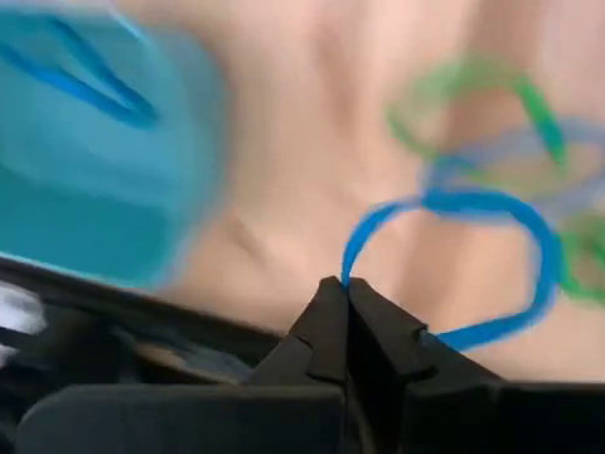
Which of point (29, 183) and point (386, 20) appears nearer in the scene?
point (386, 20)

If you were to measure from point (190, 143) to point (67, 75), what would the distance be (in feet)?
0.226

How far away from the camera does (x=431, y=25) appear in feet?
0.505

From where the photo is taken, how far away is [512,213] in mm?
176

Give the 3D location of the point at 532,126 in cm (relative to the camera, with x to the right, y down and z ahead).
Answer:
(9.0, -3.9, 16.0)

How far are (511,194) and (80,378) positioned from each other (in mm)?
234

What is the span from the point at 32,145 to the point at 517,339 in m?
0.273

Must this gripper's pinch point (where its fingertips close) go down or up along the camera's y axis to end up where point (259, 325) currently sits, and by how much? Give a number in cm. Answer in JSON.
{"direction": "down", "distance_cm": 3.8}

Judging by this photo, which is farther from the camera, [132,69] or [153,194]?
[153,194]

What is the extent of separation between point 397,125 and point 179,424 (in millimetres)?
159

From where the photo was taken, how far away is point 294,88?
0.177 meters

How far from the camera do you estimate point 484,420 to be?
0.037m

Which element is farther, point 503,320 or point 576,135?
point 503,320

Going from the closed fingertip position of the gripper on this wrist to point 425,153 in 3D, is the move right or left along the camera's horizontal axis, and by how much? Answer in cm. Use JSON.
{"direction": "right", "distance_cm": 4.2}

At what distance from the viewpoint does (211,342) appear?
22.9 cm

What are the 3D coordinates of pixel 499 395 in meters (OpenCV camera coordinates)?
(0.017, 0.015, 0.035)

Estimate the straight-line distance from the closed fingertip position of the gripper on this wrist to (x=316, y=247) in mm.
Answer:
99

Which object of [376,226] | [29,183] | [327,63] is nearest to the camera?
[327,63]

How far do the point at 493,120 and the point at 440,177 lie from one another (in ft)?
0.099

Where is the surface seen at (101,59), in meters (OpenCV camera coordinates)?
(-0.094, -0.078, 0.190)

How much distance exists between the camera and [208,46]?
17.8 centimetres

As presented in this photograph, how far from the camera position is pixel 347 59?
0.547 ft

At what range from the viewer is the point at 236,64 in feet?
0.586

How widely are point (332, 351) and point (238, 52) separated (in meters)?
0.149

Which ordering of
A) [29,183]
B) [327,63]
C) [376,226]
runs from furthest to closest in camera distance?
[29,183] → [376,226] → [327,63]

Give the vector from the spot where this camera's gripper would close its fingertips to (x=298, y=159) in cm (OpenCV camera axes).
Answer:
(-1.2, -5.1, 8.1)

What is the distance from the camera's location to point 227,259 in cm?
22.5
